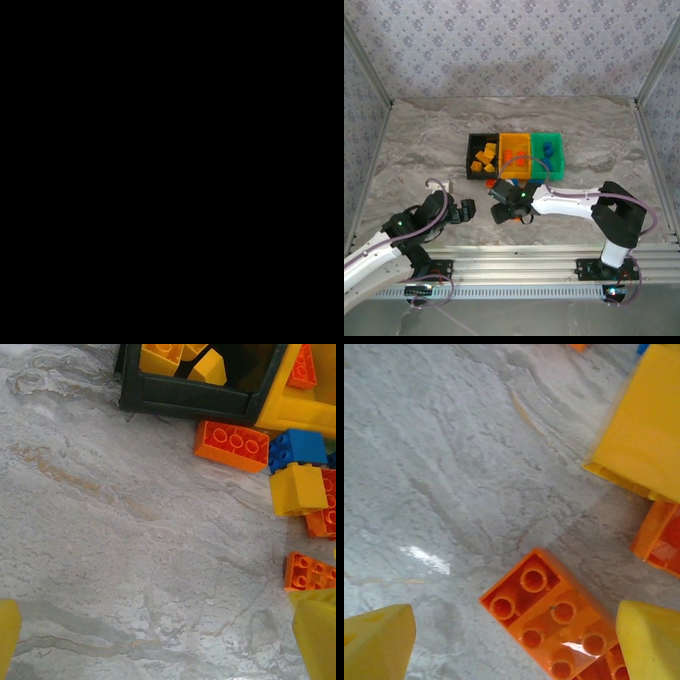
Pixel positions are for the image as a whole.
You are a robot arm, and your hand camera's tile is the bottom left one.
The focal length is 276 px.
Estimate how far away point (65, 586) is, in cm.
19.2
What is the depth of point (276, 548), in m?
0.251
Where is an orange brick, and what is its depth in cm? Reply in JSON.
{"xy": [233, 445], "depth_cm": 23.8}
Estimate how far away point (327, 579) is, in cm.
23.5
